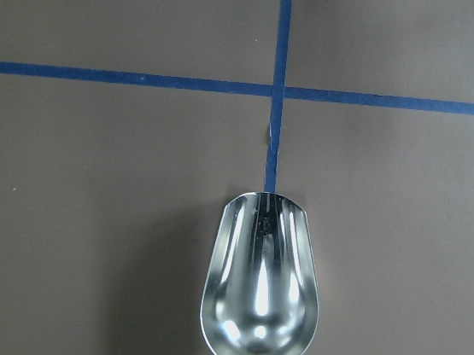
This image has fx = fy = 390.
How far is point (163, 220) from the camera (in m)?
0.354
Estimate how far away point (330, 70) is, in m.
0.347
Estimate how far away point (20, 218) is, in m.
0.349
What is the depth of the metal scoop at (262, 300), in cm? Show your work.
Real size ≈ 9.6 cm
Edge pixels: (205, 288), (317, 313)
Size in the image = √((317 - 205)² + (313 - 288)²) = 115 px
Distance from the camera = focal length × real size / size in the image = 390 × 9.6 / 115 = 32.6 cm
